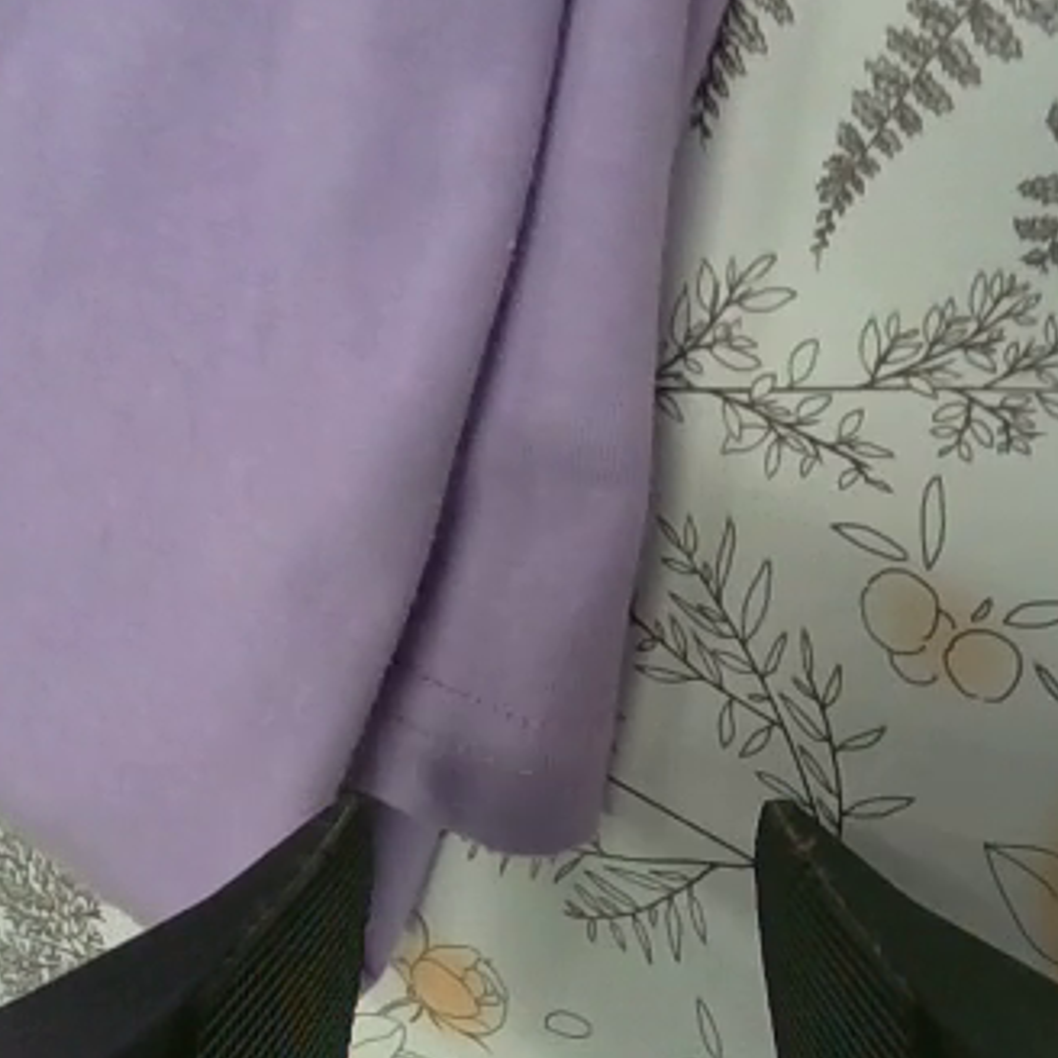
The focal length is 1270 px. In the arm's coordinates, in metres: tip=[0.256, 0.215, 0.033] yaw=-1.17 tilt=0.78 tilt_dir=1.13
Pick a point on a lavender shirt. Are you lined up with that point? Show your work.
Lavender shirt: pixel (108, 304)
Spot straight below the gripper: (618, 791)
Offset right in the picture ≈ -0.062 m
Offset up in the picture ≈ 0.059 m
Picture right, in the arm's axes = (cos(yaw), sin(yaw)) = (cos(-1.17), sin(-1.17)) = (0.390, -0.921)
Picture up, in the arm's axes = (-sin(yaw), cos(yaw)) = (0.921, 0.390)
Move = offset right × picture right + offset up × picture up = -0.062 × (0.390, -0.921) + 0.059 × (0.921, 0.390) = (0.030, 0.080) m
New position = tip + move = (0.256, 0.215) + (0.030, 0.080) = (0.286, 0.295) m
Length of the move = √(0.030² + 0.080²) = 0.085 m
Lined up (within 0.02 m)? 0.085 ≥ 0.02, so no
